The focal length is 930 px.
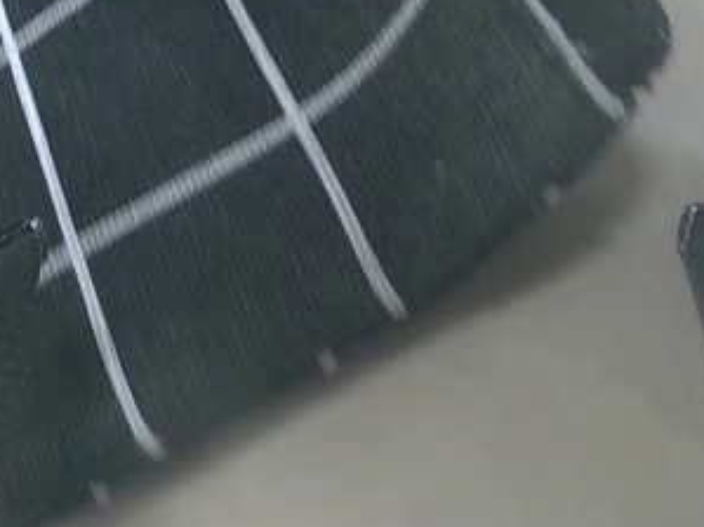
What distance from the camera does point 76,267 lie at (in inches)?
4.83

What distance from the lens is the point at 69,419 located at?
0.385 feet

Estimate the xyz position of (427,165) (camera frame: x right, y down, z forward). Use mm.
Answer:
(9, -12, 110)

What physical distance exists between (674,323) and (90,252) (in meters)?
0.072

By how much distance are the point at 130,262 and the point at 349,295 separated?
3.0 cm

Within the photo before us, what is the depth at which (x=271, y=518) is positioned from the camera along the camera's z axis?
0.368ft

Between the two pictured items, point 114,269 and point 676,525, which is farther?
point 114,269

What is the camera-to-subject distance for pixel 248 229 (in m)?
0.116

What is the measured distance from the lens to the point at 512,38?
0.355 feet

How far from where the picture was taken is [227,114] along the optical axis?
0.402 ft

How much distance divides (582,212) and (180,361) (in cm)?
5.1

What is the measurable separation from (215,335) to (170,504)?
0.074 feet

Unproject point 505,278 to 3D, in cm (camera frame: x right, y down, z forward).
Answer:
(1.8, 0.2, 11.0)

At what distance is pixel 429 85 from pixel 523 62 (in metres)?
0.011

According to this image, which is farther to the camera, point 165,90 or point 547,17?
point 165,90

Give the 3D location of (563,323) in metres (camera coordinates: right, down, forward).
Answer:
(0.023, 0.006, 0.107)

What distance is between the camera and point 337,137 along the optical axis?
0.374 ft

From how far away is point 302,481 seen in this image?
0.368 ft

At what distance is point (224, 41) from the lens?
0.418ft
